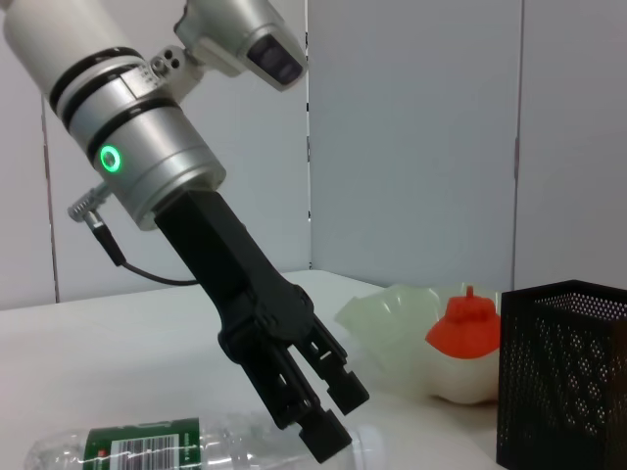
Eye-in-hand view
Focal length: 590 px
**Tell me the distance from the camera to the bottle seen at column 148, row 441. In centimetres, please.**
30.3 cm

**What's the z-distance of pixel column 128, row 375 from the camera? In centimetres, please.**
54.0 cm

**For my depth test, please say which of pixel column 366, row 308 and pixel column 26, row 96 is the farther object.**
Pixel column 26, row 96

